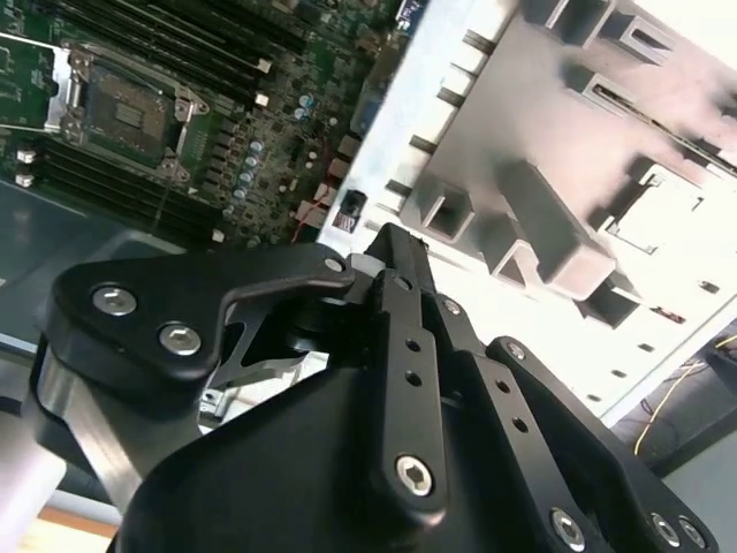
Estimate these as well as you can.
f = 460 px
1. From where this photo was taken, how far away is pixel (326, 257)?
11.6 cm
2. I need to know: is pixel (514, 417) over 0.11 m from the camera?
no
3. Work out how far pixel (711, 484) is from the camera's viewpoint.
165.3 cm
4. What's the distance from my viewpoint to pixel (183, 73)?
31.1 cm
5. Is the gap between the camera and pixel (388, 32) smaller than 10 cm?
no
